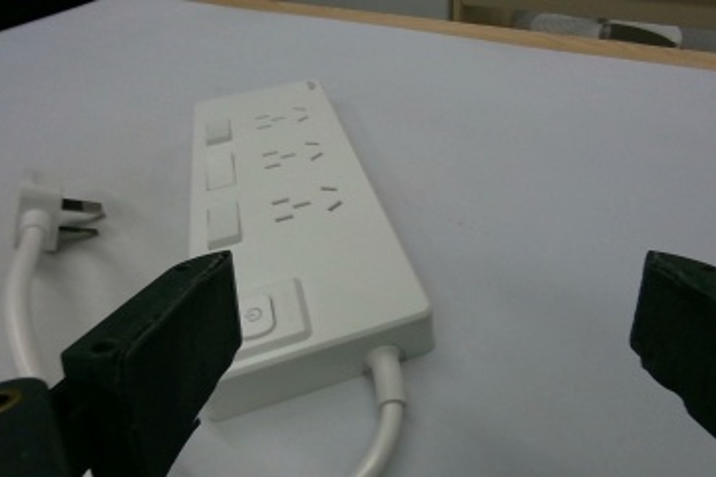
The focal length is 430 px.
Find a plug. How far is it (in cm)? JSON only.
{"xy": [36, 215], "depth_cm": 19.9}
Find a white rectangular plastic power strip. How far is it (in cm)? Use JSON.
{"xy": [285, 207], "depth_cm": 19.9}
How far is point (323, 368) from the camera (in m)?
0.153
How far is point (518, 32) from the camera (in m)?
0.460
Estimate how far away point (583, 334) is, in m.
0.168
